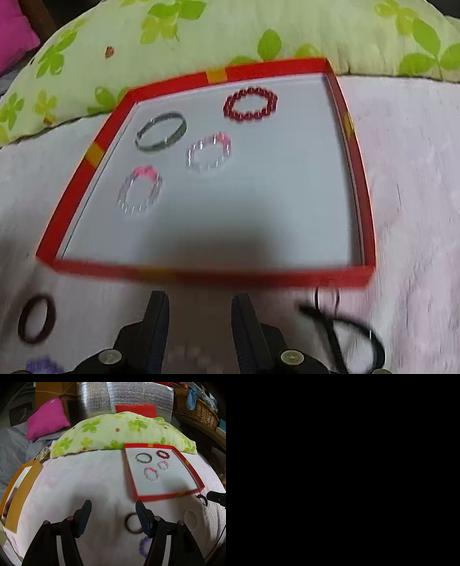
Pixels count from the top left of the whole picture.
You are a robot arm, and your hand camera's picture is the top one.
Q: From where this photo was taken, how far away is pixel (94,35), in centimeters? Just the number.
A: 40.1
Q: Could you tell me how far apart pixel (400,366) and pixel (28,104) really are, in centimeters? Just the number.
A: 61.0
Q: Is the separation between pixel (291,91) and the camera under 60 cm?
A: yes
